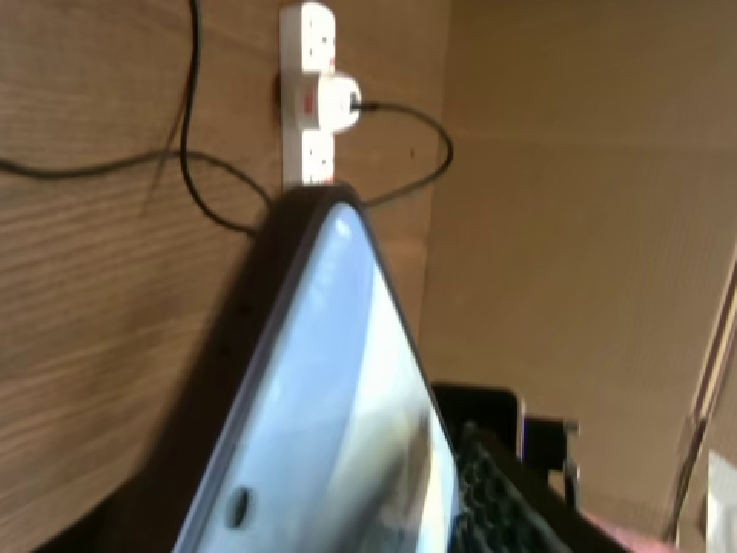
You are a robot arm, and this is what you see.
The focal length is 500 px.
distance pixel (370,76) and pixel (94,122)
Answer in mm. Around 375 mm, point to point.
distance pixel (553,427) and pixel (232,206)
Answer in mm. Around 295 mm, point to point.
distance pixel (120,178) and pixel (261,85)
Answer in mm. Around 164 mm, point to point.
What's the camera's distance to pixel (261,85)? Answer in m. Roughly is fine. Approximately 0.42 m.
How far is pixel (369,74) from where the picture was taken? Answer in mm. I'd estimate 585 mm.
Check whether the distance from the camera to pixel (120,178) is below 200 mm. No
